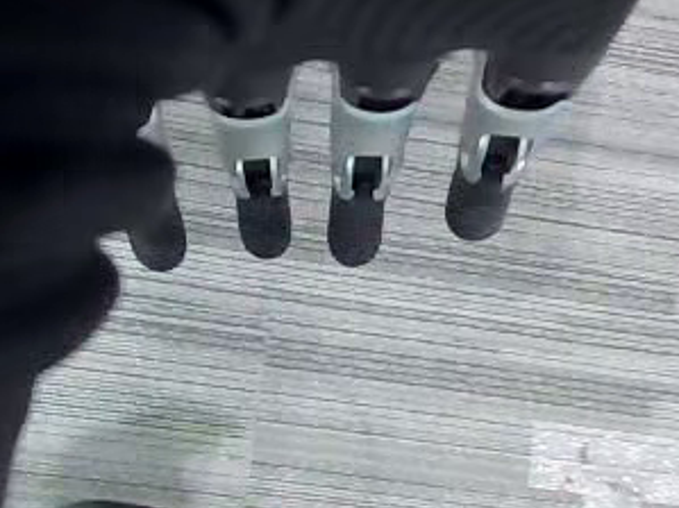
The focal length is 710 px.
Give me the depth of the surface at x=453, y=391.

24.6 inches

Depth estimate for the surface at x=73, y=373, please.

21.6 inches

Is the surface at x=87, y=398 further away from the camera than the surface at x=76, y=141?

yep

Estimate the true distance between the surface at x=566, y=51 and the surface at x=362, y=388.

20.5 inches

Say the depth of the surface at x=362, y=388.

23.8 inches

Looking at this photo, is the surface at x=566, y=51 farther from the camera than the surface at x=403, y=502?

nope

